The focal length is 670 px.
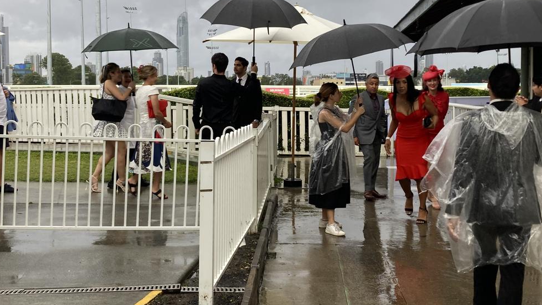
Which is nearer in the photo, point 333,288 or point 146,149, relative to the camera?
point 333,288

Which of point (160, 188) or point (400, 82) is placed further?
point (160, 188)

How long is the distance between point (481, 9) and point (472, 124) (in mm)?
1033

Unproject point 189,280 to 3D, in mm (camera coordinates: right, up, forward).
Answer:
(-619, -971, 5105)

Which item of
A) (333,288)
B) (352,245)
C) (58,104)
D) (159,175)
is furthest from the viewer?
(58,104)

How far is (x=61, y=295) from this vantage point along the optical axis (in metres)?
4.68

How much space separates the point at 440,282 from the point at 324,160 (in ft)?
6.68

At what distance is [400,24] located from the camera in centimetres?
1586

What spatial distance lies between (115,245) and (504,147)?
3700mm

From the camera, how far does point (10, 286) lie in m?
4.98

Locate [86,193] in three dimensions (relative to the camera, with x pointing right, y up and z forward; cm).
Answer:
(-241, -53, 887)

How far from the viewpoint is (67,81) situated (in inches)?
1991

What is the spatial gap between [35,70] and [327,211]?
51554 millimetres

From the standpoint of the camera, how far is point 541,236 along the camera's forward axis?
4.12 metres

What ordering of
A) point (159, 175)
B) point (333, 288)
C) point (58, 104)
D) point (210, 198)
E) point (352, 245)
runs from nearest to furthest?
point (210, 198) < point (333, 288) < point (352, 245) < point (159, 175) < point (58, 104)

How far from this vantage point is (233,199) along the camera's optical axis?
508 centimetres

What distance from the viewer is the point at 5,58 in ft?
120

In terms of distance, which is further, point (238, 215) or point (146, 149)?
point (146, 149)

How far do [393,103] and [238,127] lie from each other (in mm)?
1837

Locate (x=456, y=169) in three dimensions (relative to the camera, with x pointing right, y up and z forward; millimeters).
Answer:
(1186, -111, 4218)

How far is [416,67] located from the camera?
16351 mm

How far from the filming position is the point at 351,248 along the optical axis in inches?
257

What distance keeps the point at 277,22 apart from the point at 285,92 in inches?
922
